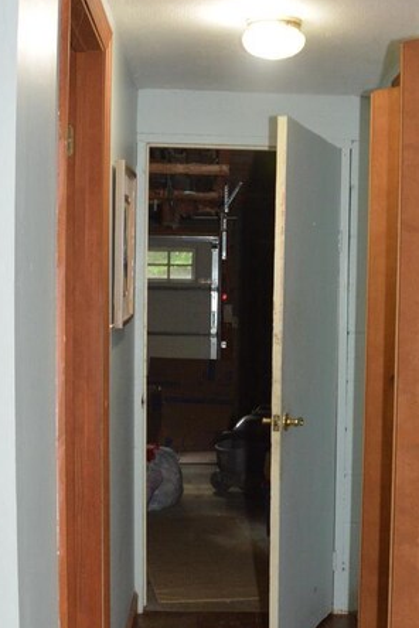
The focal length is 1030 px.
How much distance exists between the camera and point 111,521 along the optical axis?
11.6ft

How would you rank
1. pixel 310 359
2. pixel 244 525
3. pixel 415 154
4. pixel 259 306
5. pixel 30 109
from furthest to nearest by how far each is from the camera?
pixel 259 306 > pixel 244 525 > pixel 310 359 > pixel 415 154 > pixel 30 109

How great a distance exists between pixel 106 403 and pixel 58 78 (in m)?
1.32

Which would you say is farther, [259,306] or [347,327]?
[259,306]

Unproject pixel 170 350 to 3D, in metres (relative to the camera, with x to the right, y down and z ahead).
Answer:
(-0.34, 0.32, 9.13)

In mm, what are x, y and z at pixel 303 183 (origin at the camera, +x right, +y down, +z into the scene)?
(373, -513, 4096)

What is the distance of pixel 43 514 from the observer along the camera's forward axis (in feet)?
6.96

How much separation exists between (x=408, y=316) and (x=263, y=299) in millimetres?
5853

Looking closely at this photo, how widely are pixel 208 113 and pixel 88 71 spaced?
1.58 m

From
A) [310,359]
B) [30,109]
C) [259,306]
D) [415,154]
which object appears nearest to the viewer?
[30,109]

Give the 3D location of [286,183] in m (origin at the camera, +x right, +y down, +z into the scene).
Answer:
(0.29, -0.48, 3.87)

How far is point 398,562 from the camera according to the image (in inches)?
116

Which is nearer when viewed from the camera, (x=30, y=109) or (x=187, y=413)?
(x=30, y=109)

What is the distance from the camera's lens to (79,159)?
10.6ft

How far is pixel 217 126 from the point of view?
4.76m

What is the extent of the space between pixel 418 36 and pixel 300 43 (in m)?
0.46

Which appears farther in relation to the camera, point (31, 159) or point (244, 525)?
point (244, 525)

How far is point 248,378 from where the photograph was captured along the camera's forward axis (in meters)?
8.94

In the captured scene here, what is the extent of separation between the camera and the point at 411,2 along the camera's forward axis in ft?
10.7

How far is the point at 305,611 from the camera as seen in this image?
14.0 feet

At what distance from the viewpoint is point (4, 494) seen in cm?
185

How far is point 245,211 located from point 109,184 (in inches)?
228

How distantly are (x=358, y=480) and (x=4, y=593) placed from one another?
3012mm
